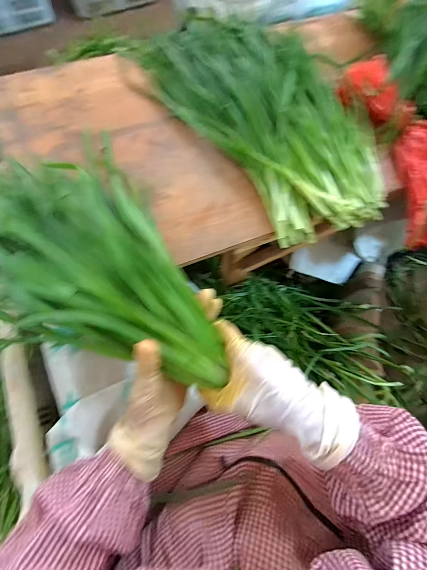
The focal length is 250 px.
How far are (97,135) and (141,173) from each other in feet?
0.358

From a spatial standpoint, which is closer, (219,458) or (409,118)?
(219,458)

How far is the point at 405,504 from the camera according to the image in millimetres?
197

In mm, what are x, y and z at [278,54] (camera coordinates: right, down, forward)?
(109, -384, 425)

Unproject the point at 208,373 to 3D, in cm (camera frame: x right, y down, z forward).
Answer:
(-0.5, 8.5, 24.5)

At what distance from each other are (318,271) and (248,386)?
20.63 inches

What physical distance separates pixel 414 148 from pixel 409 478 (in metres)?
0.431

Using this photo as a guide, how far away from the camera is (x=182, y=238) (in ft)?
1.131

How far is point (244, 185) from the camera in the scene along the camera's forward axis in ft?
1.241

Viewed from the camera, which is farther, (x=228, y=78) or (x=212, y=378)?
(x=228, y=78)

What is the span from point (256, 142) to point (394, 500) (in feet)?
1.394

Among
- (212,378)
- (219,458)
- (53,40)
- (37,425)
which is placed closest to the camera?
(212,378)

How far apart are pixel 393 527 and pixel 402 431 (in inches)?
2.97

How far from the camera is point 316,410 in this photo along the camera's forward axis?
0.214 metres

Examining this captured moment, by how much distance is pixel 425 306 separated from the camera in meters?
0.790

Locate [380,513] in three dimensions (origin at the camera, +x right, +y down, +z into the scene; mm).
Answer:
(134, 183, 204)

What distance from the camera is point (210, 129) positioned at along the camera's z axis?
395 mm

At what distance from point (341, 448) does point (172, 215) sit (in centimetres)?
32.3

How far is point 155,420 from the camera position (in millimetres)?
254

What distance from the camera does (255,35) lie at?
1.476 ft

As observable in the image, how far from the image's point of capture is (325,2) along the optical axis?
2.600 ft

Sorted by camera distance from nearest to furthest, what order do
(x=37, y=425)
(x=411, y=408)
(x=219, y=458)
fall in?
(x=219, y=458), (x=37, y=425), (x=411, y=408)
